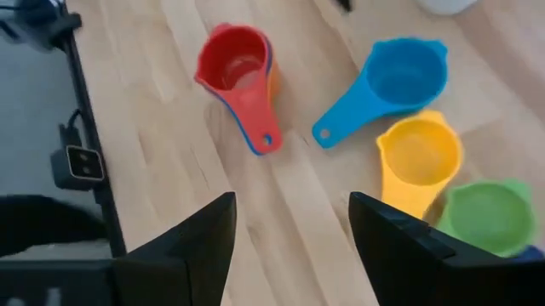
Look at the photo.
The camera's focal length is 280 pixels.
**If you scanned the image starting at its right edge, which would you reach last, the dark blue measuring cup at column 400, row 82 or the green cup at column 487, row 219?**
The dark blue measuring cup.

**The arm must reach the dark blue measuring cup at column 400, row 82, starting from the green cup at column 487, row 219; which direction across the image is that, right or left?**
Left.

